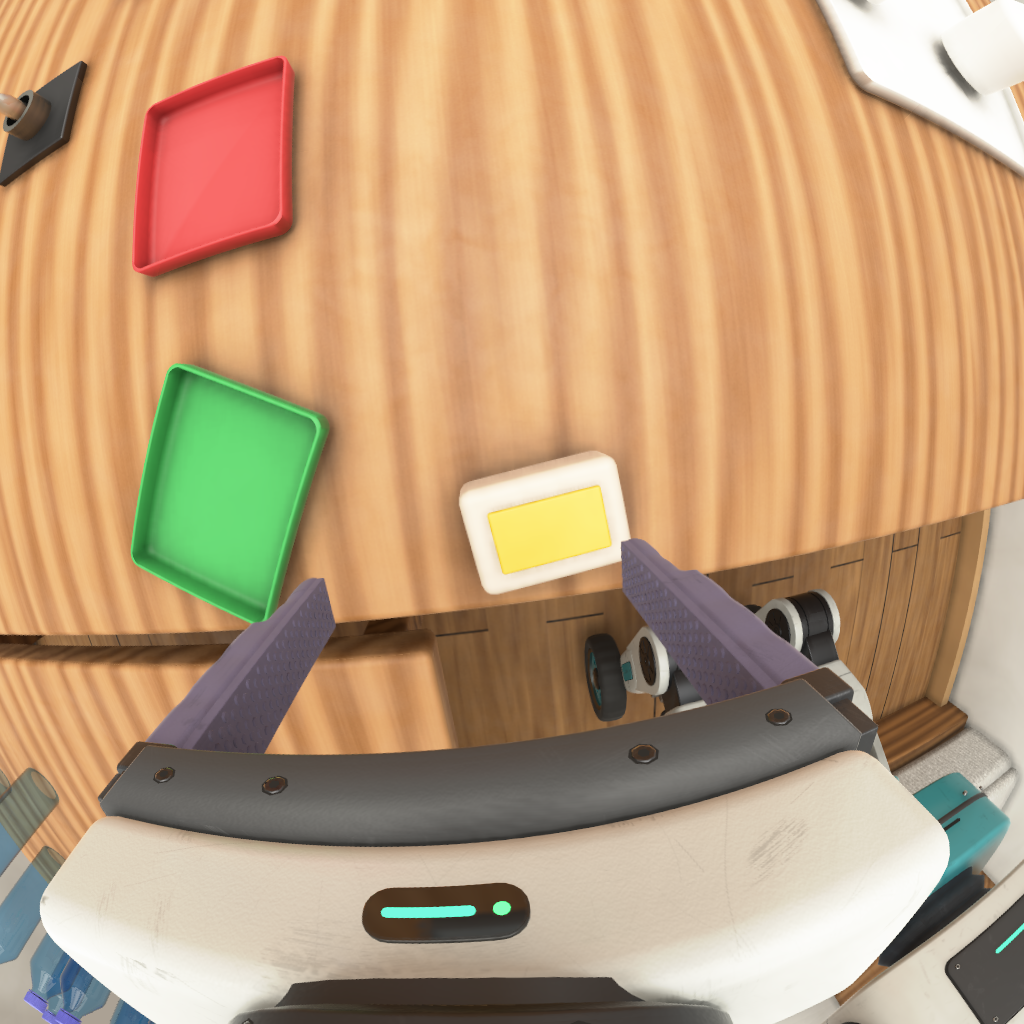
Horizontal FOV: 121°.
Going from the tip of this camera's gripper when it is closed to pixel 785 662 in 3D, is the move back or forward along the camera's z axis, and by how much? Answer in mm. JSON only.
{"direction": "back", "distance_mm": 108}

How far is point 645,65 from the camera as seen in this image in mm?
261

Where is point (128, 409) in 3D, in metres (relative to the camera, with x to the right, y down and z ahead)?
(-0.303, -0.081, 0.294)

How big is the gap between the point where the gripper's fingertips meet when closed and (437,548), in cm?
13.7

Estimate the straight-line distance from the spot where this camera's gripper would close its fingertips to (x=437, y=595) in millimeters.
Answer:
148

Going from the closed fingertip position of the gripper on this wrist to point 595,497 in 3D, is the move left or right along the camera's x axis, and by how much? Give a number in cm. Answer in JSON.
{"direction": "right", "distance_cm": 6.6}

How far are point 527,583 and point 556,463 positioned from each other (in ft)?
0.254

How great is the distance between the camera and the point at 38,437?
0.943ft

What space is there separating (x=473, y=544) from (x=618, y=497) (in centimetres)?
9.3

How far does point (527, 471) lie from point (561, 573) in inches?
2.64

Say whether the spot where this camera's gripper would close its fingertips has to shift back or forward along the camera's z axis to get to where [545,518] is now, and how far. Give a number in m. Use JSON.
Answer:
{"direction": "forward", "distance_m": 0.082}

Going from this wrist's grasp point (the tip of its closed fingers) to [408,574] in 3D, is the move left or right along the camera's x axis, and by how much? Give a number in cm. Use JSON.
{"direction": "left", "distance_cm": 5.8}

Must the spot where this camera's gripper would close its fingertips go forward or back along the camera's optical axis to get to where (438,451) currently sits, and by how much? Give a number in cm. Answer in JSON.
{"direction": "forward", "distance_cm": 11.7}

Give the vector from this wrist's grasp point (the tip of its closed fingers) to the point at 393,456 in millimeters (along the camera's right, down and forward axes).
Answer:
(-64, -69, 116)

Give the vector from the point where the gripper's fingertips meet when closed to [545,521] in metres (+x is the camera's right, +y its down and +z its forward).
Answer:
(0.036, -0.026, 0.083)

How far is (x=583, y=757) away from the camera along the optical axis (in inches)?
2.64

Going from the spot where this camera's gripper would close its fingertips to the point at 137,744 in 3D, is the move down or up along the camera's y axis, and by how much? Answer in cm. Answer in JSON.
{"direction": "down", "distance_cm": 2.3}

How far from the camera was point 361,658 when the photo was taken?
357 millimetres

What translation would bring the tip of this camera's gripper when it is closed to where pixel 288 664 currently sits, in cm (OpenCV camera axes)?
(-6.0, 2.0, -5.6)

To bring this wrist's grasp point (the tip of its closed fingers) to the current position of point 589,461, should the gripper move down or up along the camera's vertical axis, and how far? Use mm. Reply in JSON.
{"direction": "up", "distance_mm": 62}
